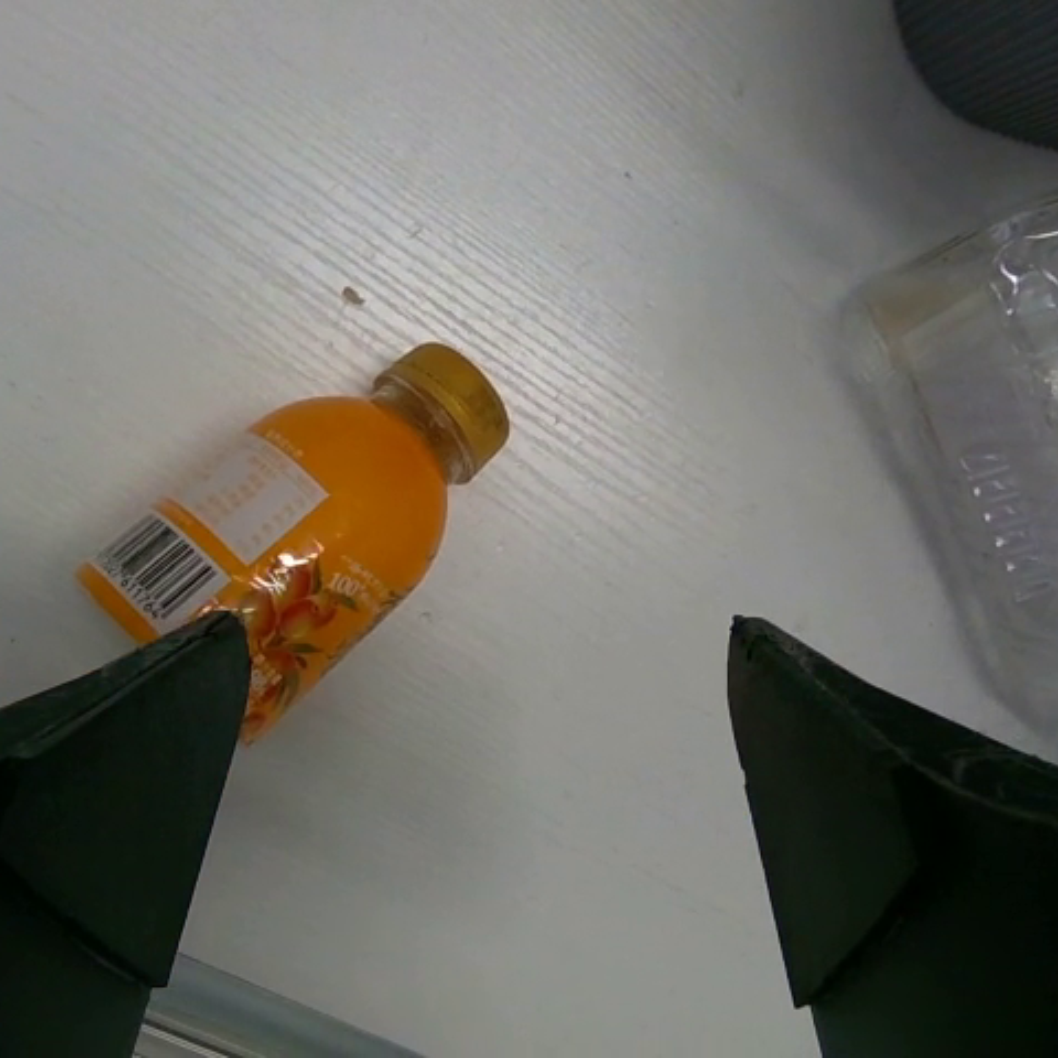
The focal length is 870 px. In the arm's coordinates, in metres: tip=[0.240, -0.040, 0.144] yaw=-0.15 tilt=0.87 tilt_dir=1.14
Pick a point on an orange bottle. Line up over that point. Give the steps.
Orange bottle: at (294, 536)
Spot straight below the gripper: (400, 582)
Error right in the image ~ -0.027 m
Error up in the image ~ 0.013 m
Image right, in the arm's axes = (cos(yaw), sin(yaw)) = (cos(-0.15), sin(-0.15)) = (0.989, -0.149)
Image up, in the arm's axes = (-sin(yaw), cos(yaw)) = (0.149, 0.989)
Move = error right * image right + error up * image up = -0.027 * (0.989, -0.149) + 0.013 * (0.149, 0.989) = (-0.025, 0.017) m
New position = tip + move = (0.240, -0.040) + (-0.025, 0.017) = (0.215, -0.023) m
Distance to move = sqrt((-0.025)**2 + 0.017**2) = 0.030 m
Lined up before the move (within 0.02 m)? 0.030 >= 0.02, so no
